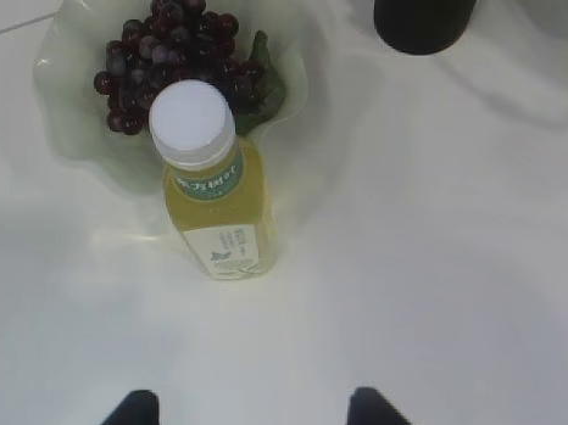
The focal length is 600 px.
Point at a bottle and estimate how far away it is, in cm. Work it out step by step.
Pixel: (218, 206)
Endpoints: (164, 190), (263, 169)
Size in pixels = √((263 - 164)² + (190 - 169)²) = 101 px
Physical size ≈ 5.9 cm
Depth = focal length · physical size / size in pixels = 600 · 5.9 / 101 = 35.0 cm
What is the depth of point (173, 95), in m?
0.289
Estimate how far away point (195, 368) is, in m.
0.460
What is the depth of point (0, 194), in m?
0.520
